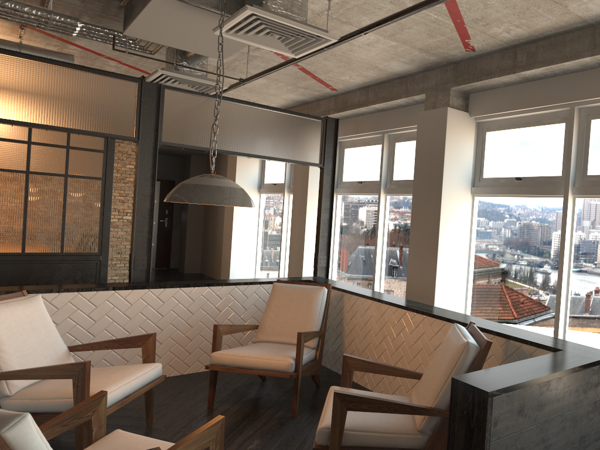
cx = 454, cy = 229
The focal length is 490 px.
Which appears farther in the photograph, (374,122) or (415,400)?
(374,122)

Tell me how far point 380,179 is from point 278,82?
66.3 inches

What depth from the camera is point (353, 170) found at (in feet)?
22.7

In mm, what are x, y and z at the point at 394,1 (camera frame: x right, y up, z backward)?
(-440, 1641, -3501)

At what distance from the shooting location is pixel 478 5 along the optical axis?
3476 millimetres

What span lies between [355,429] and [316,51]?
268 cm

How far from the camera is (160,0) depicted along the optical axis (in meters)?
3.16

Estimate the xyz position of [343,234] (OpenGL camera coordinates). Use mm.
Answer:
(-1608, -69, -7029)

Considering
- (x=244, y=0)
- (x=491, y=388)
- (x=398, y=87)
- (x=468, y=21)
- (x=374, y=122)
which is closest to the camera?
(x=491, y=388)

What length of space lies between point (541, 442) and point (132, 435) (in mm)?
1948

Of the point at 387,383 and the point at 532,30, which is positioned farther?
the point at 387,383

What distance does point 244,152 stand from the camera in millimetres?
5427

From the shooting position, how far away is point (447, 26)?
388cm

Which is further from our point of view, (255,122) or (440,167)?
(255,122)

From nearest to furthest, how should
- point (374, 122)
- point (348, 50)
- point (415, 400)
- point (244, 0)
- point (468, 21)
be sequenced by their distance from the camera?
point (415, 400)
point (244, 0)
point (468, 21)
point (348, 50)
point (374, 122)

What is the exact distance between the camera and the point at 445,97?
4.90 metres

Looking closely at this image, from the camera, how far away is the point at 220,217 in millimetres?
10303

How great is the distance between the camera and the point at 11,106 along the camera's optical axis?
4093mm

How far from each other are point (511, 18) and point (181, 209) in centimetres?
1065

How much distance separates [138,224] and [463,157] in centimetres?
325

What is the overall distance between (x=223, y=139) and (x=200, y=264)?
6915mm

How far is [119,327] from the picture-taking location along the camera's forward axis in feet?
13.4

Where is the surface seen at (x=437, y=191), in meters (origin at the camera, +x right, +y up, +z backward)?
(-0.17, 0.38, -4.84)
